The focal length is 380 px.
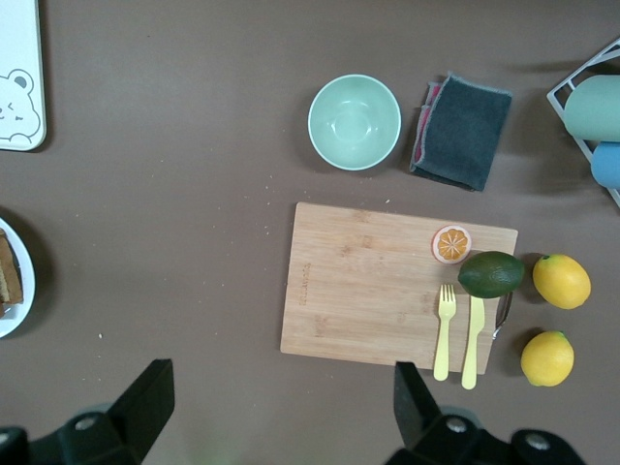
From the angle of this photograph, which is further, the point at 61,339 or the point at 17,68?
the point at 61,339

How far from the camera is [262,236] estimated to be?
1.865 ft

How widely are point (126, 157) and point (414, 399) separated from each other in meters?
0.553

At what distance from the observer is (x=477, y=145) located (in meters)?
0.523

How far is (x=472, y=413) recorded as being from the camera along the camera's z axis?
24.45 inches

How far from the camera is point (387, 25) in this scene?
1.677 ft

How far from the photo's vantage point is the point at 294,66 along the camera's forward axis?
52.2cm

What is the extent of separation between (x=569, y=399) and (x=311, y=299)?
0.462m

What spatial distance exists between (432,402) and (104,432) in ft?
0.318

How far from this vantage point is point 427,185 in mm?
551

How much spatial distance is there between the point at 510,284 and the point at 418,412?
1.476 ft

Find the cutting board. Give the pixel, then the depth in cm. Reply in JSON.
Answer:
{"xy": [387, 285], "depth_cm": 56.6}

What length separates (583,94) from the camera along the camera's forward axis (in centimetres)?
45.5

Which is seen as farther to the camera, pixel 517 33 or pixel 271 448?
pixel 271 448

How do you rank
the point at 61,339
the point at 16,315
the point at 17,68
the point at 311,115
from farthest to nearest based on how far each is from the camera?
the point at 61,339 → the point at 16,315 → the point at 17,68 → the point at 311,115

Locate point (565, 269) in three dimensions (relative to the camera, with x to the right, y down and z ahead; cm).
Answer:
(35.5, 5.0, 52.1)

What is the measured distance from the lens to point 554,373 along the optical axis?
54.4 centimetres

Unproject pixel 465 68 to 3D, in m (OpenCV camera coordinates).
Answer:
(0.214, -0.232, 0.520)
